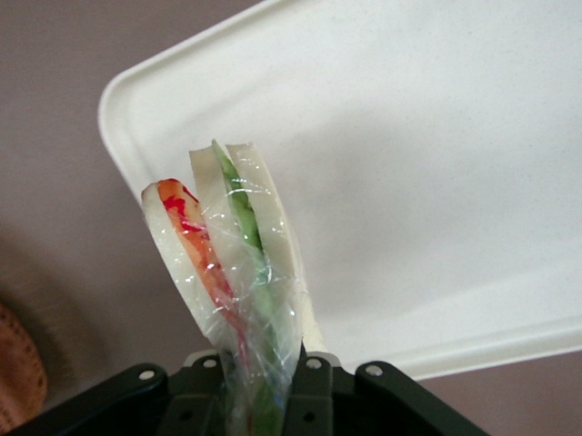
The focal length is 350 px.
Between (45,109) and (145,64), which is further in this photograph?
(45,109)

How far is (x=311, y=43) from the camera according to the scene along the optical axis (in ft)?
0.625

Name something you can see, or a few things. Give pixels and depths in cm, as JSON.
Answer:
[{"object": "basket", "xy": [16, 376], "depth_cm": 27.4}, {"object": "sandwich", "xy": [232, 246], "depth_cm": 14.1}]

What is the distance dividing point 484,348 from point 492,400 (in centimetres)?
5.7

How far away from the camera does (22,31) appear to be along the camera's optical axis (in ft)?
0.678

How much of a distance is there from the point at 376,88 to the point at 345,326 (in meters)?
0.168

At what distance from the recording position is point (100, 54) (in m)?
0.207

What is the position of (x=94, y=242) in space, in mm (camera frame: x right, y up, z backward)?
(-149, -14, -262)

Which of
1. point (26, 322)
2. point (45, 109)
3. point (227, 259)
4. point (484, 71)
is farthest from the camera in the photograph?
point (26, 322)

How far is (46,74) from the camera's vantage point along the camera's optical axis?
8.48 inches

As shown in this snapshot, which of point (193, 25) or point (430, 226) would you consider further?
point (430, 226)

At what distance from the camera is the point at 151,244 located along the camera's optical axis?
0.844 feet

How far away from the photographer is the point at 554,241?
221 millimetres

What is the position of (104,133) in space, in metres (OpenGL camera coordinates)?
(-0.114, 0.054, -0.212)

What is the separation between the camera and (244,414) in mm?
122

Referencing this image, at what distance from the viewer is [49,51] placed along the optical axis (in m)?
0.210

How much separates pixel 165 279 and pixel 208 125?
12.4cm

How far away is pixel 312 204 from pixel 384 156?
0.053m
